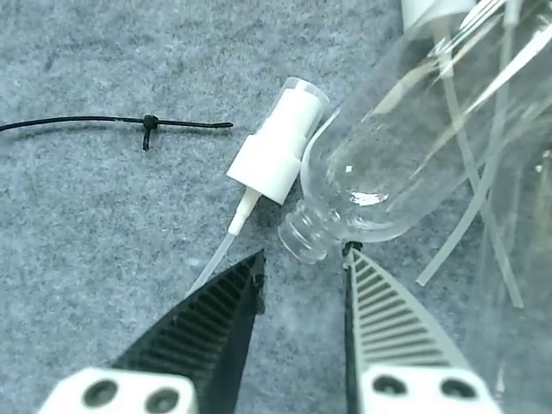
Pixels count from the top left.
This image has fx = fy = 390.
<question>which one closer to camera, the loose bottle located at (388, 164) or the desk located at (86, 216)?</question>
<answer>The loose bottle.</answer>
<question>How much distance separates the camera from the point at (147, 166)?</question>
<answer>About 16.4cm.</answer>
<question>how far is the desk located at (86, 216) from the loose bottle located at (388, 164) in real life</question>
<answer>About 12.7cm.</answer>
<question>How far does the camera sit from the point at (59, 266)?</question>
<answer>About 17.1cm.</answer>
